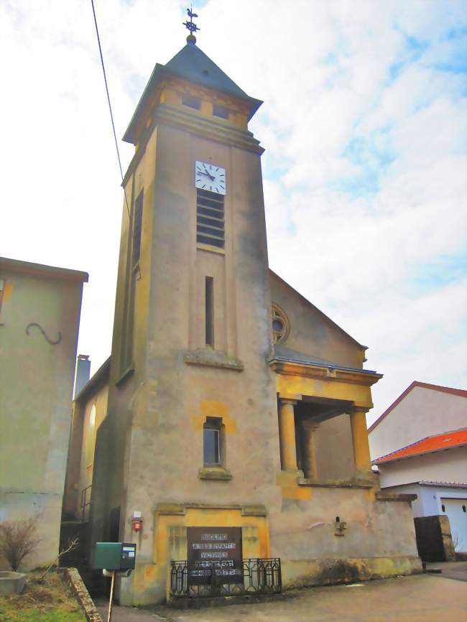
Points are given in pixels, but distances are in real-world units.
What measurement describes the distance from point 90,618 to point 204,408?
7586 millimetres

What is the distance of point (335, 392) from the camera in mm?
19594

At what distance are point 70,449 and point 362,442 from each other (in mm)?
14406

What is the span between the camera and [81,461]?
86.3 feet

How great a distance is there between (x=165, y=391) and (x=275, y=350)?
5.13 meters

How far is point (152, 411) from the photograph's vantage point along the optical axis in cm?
1648

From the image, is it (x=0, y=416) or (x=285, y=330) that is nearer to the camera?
(x=0, y=416)

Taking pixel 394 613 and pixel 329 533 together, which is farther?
pixel 329 533

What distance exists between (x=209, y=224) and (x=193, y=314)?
3.80m

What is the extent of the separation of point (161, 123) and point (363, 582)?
662 inches

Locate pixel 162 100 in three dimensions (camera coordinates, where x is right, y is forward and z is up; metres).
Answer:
(-2.79, 22.33, 8.19)

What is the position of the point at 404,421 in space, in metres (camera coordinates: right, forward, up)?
(10.94, 36.72, -7.07)

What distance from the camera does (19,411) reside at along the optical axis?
1583cm

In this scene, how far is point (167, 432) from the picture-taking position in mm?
16469

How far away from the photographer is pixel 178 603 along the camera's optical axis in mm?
14039

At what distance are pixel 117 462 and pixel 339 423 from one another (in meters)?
9.60

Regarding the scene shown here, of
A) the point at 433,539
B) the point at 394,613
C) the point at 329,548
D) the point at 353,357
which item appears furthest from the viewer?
the point at 353,357

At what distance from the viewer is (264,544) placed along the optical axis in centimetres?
1620

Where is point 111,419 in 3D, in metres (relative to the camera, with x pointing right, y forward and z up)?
(-4.17, 19.61, -3.70)

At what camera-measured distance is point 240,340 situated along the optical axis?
62.3 feet

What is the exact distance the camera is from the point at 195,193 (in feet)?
67.9

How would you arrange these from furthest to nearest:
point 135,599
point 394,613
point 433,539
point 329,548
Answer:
point 433,539 > point 329,548 > point 135,599 > point 394,613

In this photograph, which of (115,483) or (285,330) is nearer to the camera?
(115,483)
